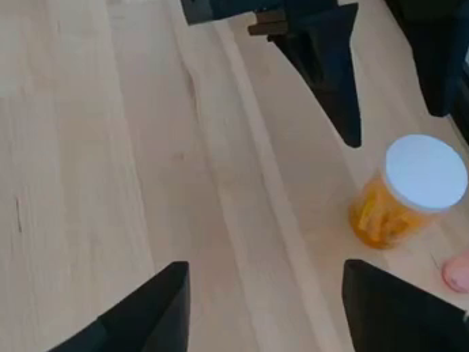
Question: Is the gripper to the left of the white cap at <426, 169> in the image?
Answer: yes

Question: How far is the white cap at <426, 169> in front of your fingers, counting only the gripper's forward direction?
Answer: 12.8 cm

